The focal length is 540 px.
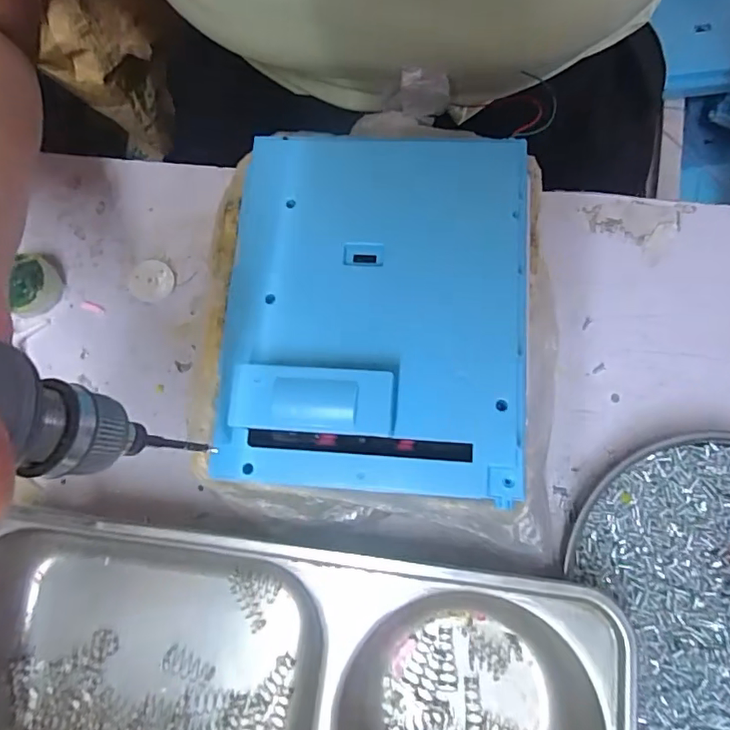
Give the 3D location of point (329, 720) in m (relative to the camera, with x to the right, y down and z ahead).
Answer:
(-0.013, 0.135, 0.217)

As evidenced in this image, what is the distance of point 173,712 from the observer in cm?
25.2

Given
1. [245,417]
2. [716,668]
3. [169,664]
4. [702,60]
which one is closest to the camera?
[245,417]

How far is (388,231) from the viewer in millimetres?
226

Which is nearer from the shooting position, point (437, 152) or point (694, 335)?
point (437, 152)

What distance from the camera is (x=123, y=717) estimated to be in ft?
0.828

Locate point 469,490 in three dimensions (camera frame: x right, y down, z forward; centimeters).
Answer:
(4.0, 4.8, 21.1)

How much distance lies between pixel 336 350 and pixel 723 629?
0.200 meters

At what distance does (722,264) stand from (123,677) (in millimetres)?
350

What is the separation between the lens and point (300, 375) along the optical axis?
0.206 metres

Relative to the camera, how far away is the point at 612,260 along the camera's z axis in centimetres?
27.6

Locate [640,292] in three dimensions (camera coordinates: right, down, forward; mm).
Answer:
(143, -38, 271)

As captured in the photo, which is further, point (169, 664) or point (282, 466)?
point (169, 664)

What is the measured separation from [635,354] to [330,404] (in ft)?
0.531

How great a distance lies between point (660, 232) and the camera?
0.276 meters

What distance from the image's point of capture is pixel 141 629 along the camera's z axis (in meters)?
0.261

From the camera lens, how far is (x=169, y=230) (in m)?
0.306

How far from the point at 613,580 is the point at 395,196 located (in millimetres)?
192

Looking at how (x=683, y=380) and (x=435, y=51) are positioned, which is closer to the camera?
(x=435, y=51)

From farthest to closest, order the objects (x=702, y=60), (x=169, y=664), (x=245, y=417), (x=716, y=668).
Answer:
(x=702, y=60), (x=169, y=664), (x=716, y=668), (x=245, y=417)

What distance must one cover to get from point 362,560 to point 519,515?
6.6 cm

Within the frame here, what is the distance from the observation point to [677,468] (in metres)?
0.243

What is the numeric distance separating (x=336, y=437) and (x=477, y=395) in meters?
0.061
